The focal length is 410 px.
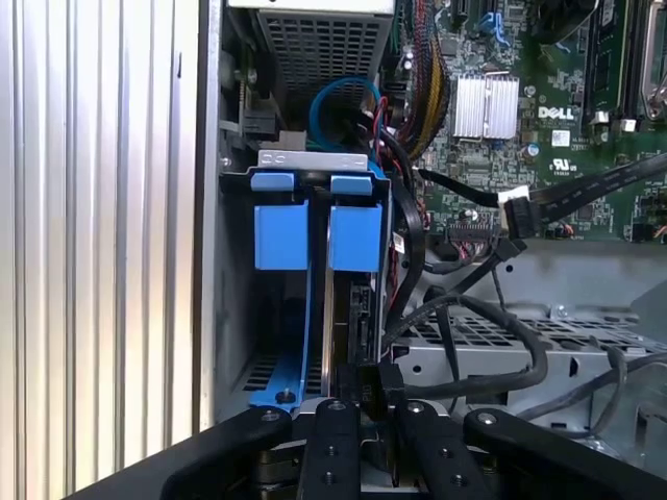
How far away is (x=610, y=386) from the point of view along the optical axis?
0.709 ft

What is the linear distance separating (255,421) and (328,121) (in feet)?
0.60

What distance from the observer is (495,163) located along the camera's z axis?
0.985 feet

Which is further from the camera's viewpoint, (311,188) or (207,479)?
(311,188)

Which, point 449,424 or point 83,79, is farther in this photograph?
point 83,79

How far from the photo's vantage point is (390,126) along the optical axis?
0.891 ft

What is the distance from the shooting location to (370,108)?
0.776 ft

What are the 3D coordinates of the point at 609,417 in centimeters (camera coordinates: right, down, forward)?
(12.3, 7.3, 18.2)

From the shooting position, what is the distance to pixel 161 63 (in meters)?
0.31

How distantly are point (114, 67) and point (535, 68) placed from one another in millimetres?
314

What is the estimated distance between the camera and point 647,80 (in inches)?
11.63

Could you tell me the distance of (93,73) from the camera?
311mm

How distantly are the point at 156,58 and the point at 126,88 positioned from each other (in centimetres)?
3.2

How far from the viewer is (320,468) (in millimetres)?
83

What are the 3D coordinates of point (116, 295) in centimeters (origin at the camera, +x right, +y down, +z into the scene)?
(-17.2, 3.2, 32.3)

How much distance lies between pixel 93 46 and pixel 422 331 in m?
0.32

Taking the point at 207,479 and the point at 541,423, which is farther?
the point at 541,423
